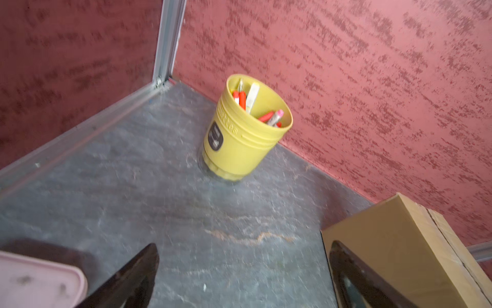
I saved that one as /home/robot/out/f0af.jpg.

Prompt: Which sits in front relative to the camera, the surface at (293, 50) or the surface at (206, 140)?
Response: surface at (206, 140)

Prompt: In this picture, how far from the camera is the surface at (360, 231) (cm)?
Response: 30.1

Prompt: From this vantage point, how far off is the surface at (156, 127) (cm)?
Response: 33.6

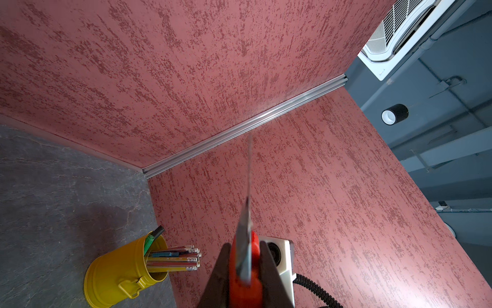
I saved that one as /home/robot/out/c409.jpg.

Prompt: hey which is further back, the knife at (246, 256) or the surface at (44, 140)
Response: surface at (44, 140)

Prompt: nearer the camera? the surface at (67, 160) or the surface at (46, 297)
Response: surface at (46, 297)

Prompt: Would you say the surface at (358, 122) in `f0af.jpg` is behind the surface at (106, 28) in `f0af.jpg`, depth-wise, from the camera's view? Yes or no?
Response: Yes

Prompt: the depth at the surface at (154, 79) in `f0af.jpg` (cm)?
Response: 47.1

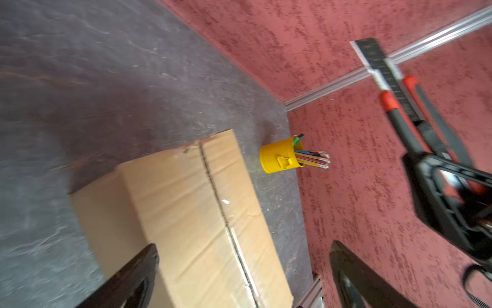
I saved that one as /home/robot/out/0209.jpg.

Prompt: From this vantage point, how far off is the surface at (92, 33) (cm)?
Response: 26.3

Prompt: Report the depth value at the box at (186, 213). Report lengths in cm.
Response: 14.2

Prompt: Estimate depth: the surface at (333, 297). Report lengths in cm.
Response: 67.6

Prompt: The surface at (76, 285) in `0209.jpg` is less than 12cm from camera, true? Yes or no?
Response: No

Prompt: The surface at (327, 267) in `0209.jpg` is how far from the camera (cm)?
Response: 70.2

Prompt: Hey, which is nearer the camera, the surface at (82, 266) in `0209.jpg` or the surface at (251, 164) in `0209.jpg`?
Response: surface at (82, 266) in `0209.jpg`

